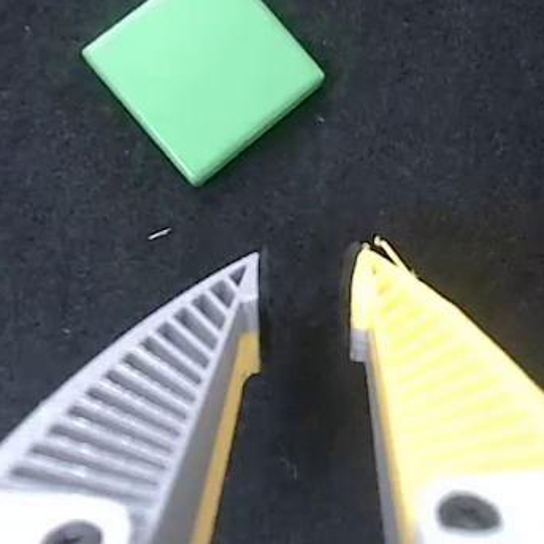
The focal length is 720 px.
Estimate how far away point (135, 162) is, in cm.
14.4
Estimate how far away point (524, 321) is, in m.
0.15
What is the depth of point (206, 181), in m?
0.14
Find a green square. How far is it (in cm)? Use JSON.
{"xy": [202, 65], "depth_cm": 13.9}
